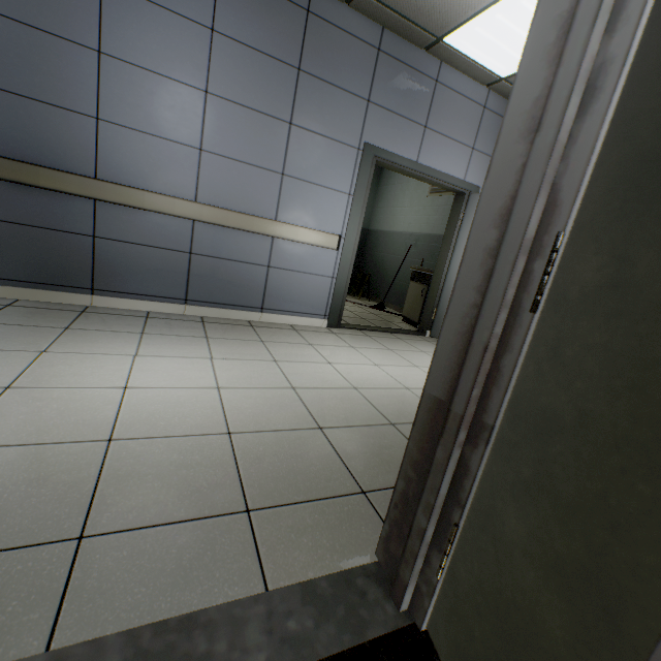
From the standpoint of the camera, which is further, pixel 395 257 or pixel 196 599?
pixel 395 257

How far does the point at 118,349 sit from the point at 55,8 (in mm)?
2640

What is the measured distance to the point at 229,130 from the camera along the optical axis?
3189 millimetres

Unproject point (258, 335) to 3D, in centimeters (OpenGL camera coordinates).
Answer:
(-72, -5, -333)

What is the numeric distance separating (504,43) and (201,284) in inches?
155

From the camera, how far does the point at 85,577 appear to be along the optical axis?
89cm

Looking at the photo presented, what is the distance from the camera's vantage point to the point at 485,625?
0.75 metres

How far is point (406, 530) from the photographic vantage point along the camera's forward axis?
102 centimetres

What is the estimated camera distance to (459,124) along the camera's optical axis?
13.6 ft

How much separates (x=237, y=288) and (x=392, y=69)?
2957 millimetres

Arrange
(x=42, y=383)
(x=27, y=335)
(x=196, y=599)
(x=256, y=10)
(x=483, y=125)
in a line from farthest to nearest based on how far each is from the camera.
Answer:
(x=483, y=125) > (x=256, y=10) > (x=27, y=335) > (x=42, y=383) > (x=196, y=599)

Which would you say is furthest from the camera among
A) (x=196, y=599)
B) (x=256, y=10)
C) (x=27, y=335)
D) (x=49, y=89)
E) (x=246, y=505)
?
(x=256, y=10)

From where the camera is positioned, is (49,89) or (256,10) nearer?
(49,89)

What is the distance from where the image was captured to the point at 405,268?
6.79 meters

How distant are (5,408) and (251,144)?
2937 mm

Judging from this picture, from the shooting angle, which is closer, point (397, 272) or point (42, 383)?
point (42, 383)

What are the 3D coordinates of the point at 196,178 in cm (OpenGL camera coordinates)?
(-129, 147, -320)

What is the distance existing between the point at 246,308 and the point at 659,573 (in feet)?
12.0

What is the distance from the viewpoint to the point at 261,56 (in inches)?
123

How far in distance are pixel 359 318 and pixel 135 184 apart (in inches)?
134

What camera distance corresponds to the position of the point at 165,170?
121 inches

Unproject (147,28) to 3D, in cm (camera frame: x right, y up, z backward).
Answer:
(-152, 250, -274)

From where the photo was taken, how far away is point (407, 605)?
3.23 ft
